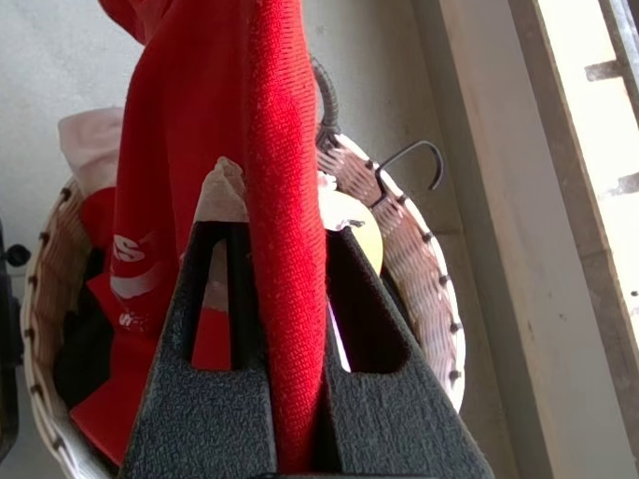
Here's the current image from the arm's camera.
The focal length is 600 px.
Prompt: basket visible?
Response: yes

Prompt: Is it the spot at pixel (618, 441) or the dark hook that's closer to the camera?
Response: the spot at pixel (618, 441)

